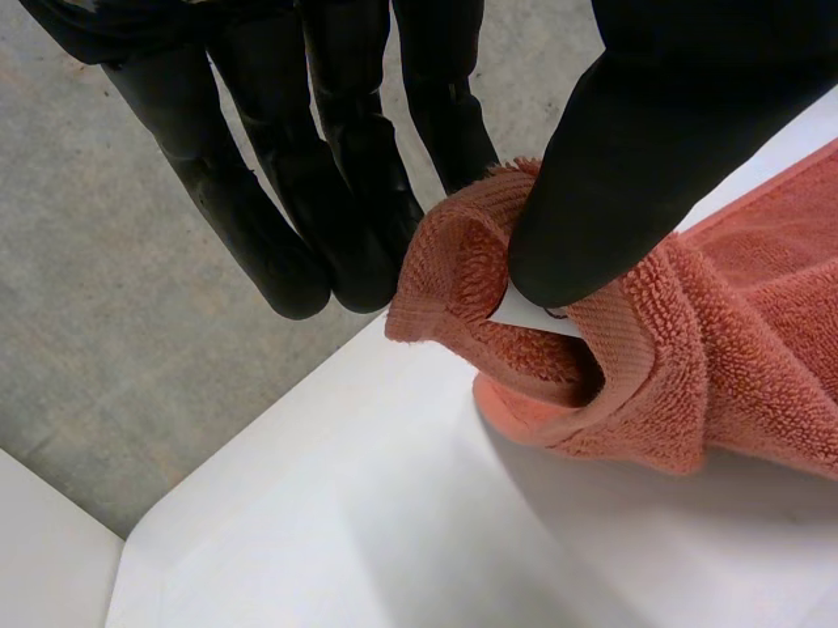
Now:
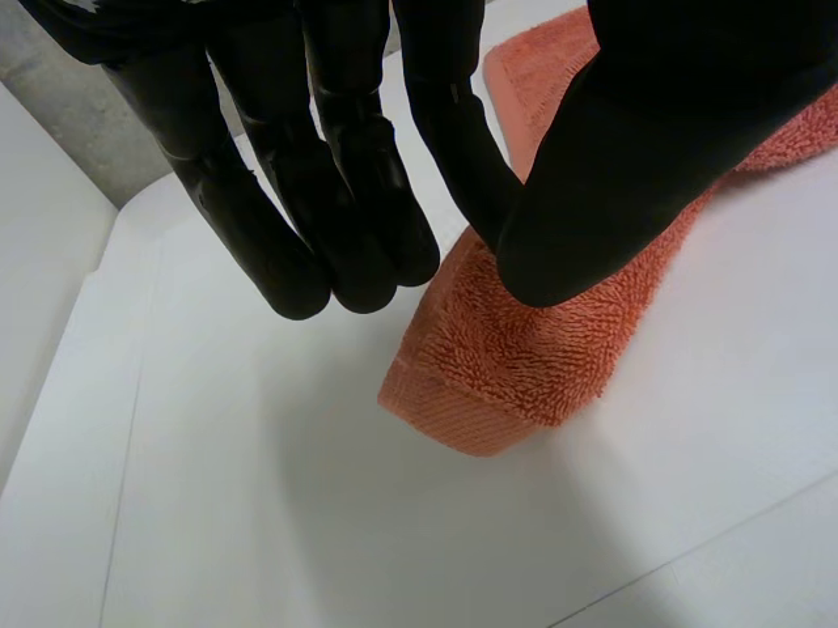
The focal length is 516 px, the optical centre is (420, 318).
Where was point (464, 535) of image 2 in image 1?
out of view
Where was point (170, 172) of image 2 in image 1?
[167, 491]
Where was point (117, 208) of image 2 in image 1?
[123, 539]
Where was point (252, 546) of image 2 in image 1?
out of view
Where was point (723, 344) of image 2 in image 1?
out of view
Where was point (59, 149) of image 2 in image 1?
[70, 503]
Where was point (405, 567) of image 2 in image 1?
out of view
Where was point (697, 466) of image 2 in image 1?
out of view
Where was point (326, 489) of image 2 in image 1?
out of view
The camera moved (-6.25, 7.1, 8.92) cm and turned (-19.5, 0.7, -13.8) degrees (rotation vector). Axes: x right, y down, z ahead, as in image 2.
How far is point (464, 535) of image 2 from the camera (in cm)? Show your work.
Match in image 1: out of view, so can't triangulate
Depth ≈ 14.5 cm
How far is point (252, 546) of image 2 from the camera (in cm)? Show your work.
Match in image 1: out of view, so can't triangulate
Depth ≈ 16.9 cm
